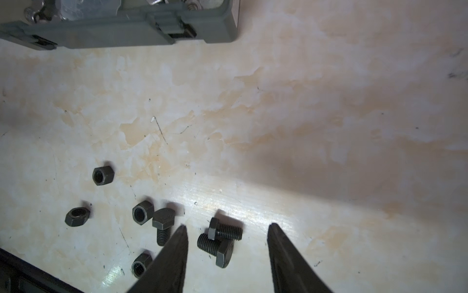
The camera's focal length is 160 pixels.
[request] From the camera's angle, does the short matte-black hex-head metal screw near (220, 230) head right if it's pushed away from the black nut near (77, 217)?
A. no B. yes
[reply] B
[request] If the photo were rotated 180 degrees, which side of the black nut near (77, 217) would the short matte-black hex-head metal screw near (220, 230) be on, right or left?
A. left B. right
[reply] A
